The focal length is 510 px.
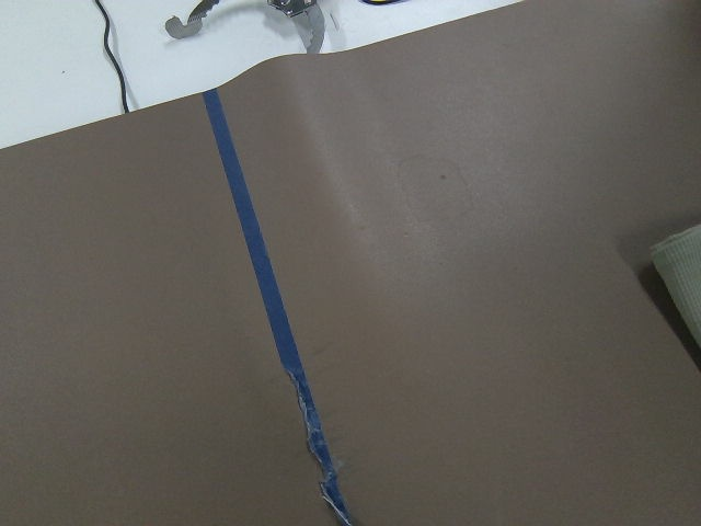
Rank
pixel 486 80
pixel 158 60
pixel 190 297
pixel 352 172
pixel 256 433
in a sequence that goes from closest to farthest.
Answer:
pixel 256 433
pixel 190 297
pixel 352 172
pixel 486 80
pixel 158 60

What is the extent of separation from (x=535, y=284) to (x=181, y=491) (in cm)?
21.3

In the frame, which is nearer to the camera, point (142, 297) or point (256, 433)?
point (256, 433)

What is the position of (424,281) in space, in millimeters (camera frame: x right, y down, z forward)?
(41, 8, 287)

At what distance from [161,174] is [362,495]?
22.0 cm

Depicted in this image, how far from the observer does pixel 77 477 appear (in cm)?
25.2

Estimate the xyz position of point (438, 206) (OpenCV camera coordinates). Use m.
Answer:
(0.052, -0.036, 0.305)

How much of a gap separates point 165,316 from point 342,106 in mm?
172

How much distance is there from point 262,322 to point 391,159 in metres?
0.128

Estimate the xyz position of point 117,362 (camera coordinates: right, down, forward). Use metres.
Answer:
(-0.125, 0.052, 0.273)

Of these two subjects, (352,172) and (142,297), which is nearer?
(142,297)

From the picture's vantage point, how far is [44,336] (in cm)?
27.9

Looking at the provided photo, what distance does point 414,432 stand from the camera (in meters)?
0.256

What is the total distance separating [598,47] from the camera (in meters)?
0.349

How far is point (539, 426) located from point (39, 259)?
0.292 m

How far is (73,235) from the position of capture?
0.303 meters

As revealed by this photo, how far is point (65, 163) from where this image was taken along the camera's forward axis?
1.056 ft

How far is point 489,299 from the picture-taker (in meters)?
0.282

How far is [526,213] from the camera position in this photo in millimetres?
301

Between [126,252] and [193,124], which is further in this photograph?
[193,124]

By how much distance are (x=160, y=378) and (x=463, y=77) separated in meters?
0.267

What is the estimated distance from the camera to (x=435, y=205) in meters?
0.305

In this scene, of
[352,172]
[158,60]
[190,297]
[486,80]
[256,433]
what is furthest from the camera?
[158,60]
